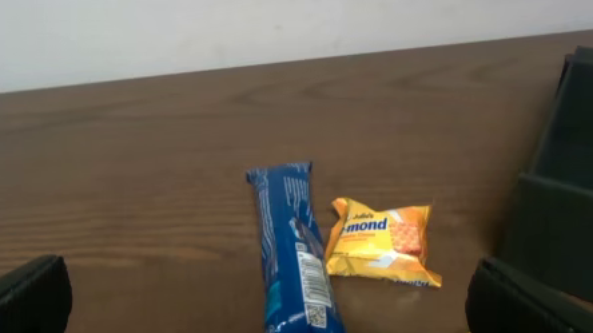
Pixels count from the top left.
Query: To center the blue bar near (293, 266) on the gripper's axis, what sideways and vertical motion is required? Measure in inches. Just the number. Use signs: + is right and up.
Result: 1, -4
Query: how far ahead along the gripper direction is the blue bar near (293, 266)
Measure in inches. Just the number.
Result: 5
